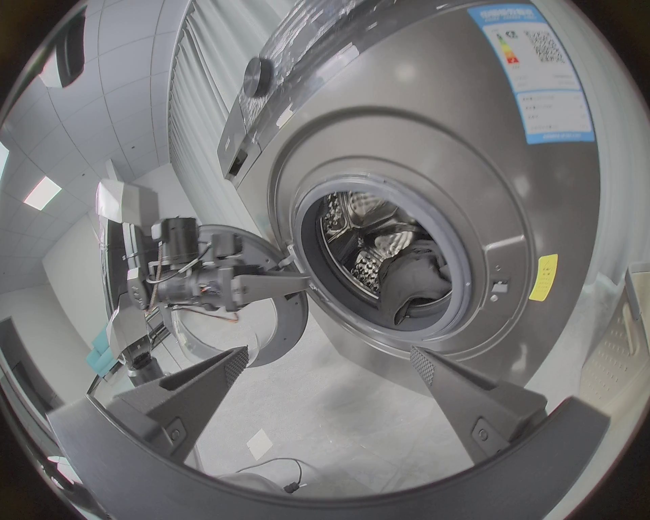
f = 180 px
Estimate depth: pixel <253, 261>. 14.9 inches
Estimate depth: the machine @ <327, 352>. 28.9 inches
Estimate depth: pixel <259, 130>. 8.7 inches
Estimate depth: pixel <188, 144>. 63.1 inches
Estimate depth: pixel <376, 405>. 17.7 inches
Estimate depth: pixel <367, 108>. 5.0 inches
